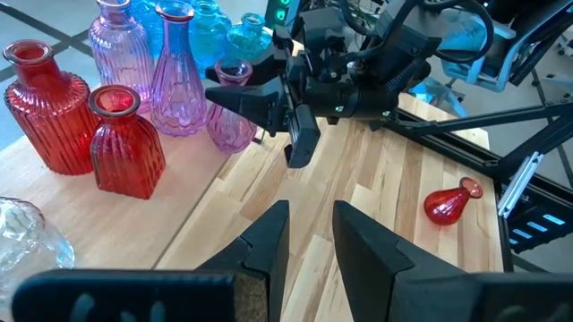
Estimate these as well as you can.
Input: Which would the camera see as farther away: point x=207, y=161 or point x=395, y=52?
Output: Point x=207, y=161
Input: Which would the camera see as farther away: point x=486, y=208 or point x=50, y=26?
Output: Point x=50, y=26
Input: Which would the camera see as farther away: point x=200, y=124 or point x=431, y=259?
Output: Point x=200, y=124
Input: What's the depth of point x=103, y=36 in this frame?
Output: 294 mm
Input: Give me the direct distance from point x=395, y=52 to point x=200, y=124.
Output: 238 mm
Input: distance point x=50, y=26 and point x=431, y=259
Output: 2495 mm
